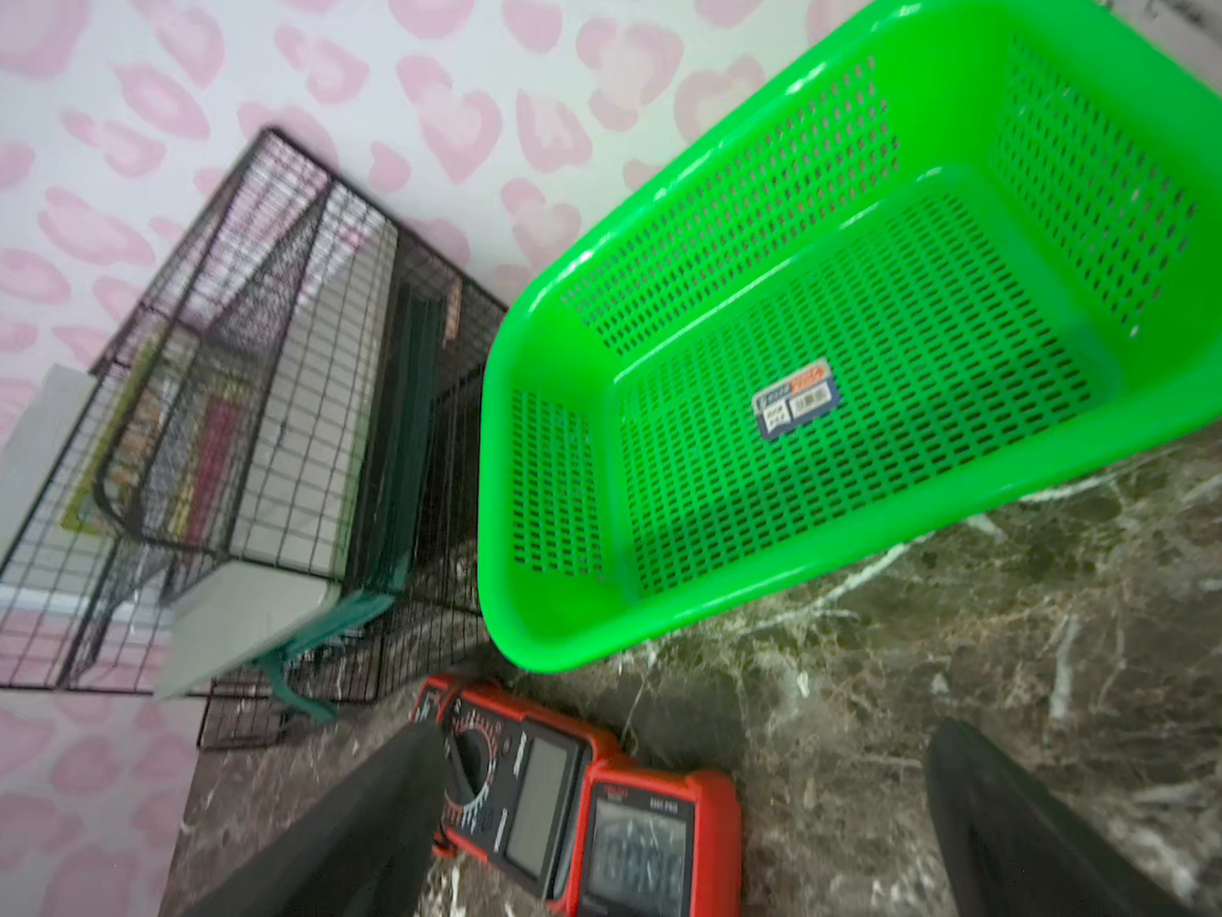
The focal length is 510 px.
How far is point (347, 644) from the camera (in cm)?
54.8
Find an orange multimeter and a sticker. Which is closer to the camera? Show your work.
Orange multimeter: at (614, 838), depth ≈ 25.8 cm
Sticker: at (803, 396), depth ≈ 33.2 cm
Depths: 25.8 < 33.2
Closer: orange multimeter
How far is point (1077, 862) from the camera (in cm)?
6.2
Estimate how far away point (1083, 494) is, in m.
0.24
